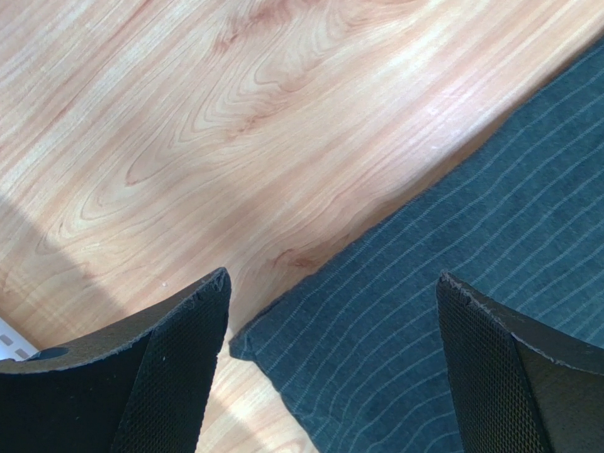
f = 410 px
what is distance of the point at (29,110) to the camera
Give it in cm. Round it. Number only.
22
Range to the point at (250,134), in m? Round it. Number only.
0.22
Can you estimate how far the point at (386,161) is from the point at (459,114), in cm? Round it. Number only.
5
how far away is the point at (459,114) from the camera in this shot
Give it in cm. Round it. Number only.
22
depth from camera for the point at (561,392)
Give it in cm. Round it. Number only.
6
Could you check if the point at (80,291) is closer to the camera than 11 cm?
No.
